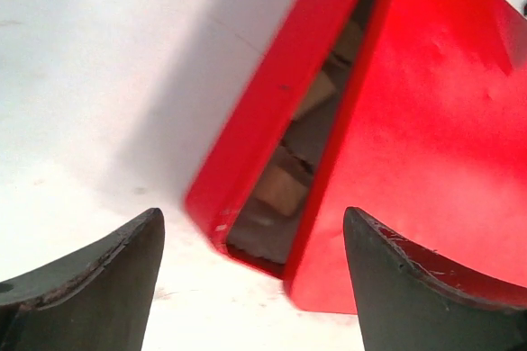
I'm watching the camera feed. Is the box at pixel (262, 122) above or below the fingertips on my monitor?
above
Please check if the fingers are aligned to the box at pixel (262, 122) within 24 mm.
yes
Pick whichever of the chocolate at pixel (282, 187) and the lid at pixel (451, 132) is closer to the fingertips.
the chocolate
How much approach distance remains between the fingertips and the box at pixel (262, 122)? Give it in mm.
approximately 62 mm
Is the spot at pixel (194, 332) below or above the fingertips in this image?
below
